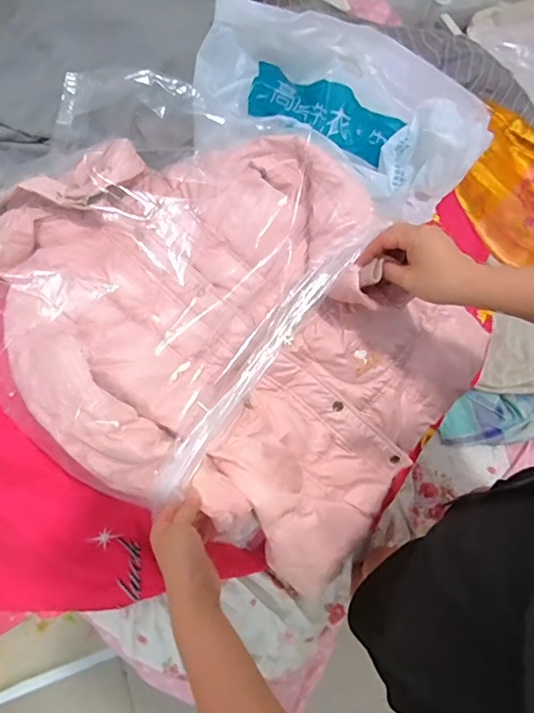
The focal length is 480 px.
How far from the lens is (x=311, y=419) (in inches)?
27.20

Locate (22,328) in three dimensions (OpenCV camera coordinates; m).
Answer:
(-0.320, -0.036, 0.606)

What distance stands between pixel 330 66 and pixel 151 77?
0.950ft

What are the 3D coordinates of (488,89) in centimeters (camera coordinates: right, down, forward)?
(61.1, -73.9, 132.9)

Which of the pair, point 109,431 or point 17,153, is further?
point 17,153

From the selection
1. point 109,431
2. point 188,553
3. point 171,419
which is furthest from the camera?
point 171,419

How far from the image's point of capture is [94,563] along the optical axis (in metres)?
0.671

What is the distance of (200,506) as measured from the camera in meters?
0.528

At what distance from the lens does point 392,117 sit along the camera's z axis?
821 millimetres

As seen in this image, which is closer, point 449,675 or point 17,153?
point 449,675

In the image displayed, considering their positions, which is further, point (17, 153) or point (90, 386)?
point (17, 153)

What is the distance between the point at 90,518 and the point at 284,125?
2.119 ft

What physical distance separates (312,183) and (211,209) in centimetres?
14.4

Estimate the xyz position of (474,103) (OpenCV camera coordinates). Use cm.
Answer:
(40.3, -49.5, 93.7)

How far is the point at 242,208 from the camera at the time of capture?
2.122ft

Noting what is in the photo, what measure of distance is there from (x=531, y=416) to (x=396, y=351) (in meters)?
0.529

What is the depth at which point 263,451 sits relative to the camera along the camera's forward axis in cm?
59.1

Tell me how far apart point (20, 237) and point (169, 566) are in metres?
0.493

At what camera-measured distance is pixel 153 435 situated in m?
0.572

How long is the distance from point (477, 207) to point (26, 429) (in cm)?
107.5

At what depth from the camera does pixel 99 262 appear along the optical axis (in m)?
0.684

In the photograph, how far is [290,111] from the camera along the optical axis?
746 mm

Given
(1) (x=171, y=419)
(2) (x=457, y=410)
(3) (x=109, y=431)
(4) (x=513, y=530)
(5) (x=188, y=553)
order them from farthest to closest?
(2) (x=457, y=410) → (1) (x=171, y=419) → (3) (x=109, y=431) → (5) (x=188, y=553) → (4) (x=513, y=530)
